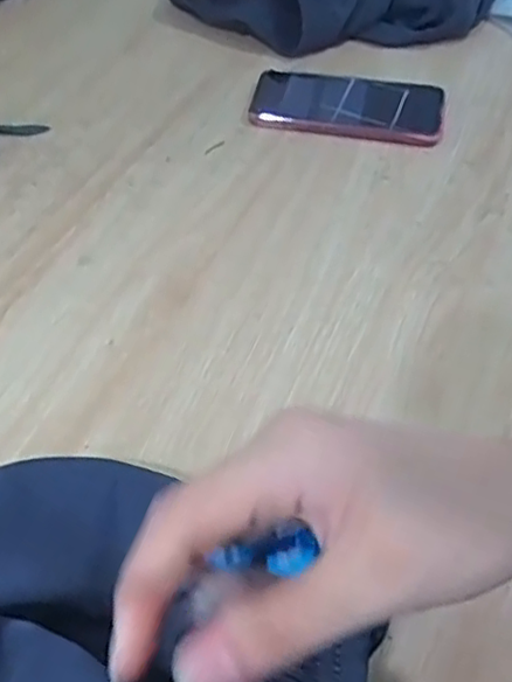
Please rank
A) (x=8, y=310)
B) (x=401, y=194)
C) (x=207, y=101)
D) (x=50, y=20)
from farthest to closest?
(x=50, y=20), (x=207, y=101), (x=401, y=194), (x=8, y=310)

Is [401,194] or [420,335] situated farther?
[401,194]

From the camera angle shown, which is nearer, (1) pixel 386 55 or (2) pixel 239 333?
(2) pixel 239 333

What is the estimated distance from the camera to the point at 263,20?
27.71 inches

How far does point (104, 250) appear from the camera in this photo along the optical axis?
0.52 m

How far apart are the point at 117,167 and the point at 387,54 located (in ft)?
0.96

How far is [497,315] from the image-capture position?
0.50 m

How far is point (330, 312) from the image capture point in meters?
0.49

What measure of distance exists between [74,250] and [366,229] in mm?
217

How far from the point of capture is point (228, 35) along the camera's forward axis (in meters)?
0.72

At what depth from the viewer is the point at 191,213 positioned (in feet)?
1.80

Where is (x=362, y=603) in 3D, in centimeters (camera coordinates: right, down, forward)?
(2.7, 6.7, 19.2)

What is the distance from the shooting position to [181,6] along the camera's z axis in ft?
2.44

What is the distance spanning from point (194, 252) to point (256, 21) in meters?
0.32

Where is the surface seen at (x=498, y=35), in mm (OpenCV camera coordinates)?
(234, -300, 729)

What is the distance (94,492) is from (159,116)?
1.294 ft

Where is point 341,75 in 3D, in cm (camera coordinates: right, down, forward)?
(7.7, -24.5, 66.7)

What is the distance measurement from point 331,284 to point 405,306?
5.1 centimetres

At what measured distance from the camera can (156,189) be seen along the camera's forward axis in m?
0.56

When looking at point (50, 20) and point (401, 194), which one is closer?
point (401, 194)

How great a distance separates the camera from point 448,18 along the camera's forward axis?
2.358 feet

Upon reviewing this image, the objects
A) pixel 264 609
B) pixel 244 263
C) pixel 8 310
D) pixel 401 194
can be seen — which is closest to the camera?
pixel 264 609

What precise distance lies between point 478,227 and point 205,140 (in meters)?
0.23
